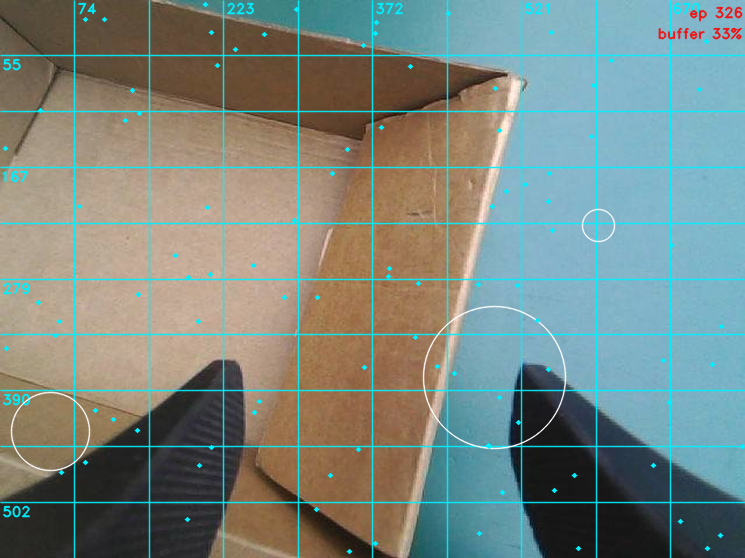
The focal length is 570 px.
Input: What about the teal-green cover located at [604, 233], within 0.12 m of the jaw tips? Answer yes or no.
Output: No
